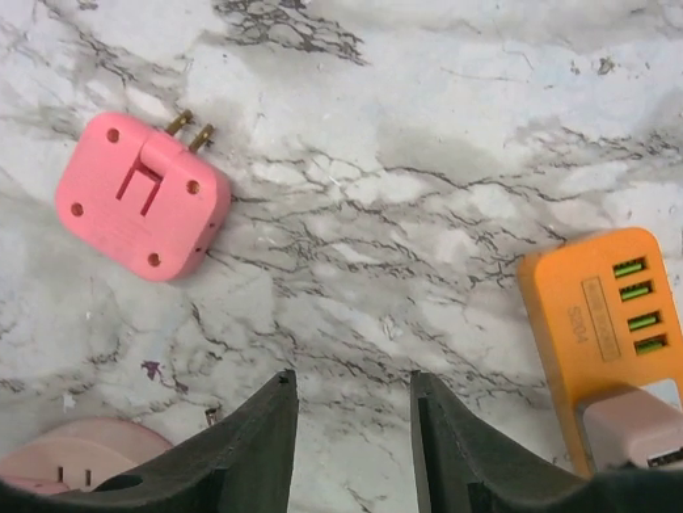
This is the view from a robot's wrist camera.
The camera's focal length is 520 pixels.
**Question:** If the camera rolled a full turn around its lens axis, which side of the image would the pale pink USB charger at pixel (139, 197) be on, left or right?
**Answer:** Left.

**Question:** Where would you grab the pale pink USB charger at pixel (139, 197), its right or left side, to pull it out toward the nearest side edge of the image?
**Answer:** Left.

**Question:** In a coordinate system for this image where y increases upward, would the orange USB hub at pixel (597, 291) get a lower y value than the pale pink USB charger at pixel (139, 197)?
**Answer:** Yes.

